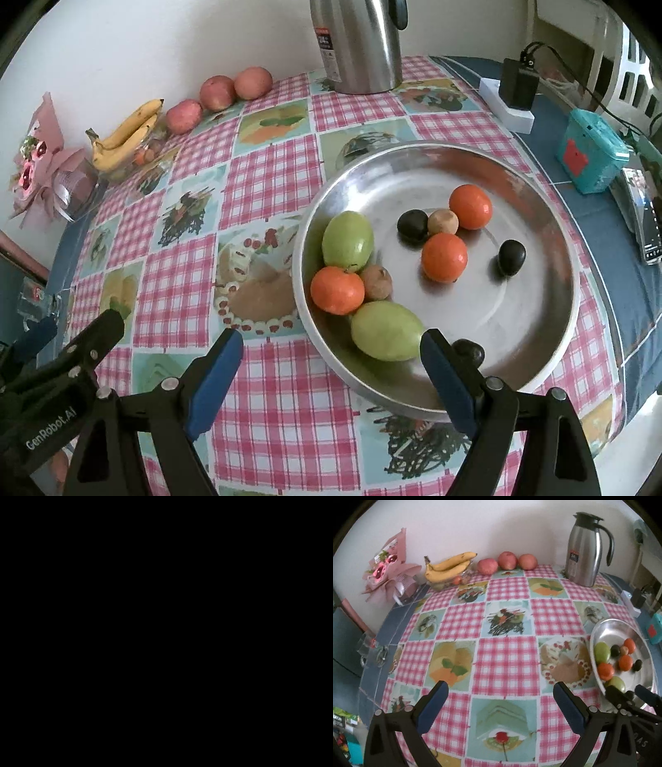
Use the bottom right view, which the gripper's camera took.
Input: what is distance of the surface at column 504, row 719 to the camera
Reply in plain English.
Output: Close to 0.186m.
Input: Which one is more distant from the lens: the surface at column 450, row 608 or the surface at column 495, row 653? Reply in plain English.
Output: I think the surface at column 450, row 608.
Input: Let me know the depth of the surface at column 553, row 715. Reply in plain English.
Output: About 0.175m from the camera.
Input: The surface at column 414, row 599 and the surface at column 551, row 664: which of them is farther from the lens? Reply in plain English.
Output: The surface at column 414, row 599 sits farther back.
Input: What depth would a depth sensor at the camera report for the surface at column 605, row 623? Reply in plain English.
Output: Its depth is about 0.220m.
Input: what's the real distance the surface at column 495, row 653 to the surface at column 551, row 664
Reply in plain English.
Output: Straight line: 0.114m.
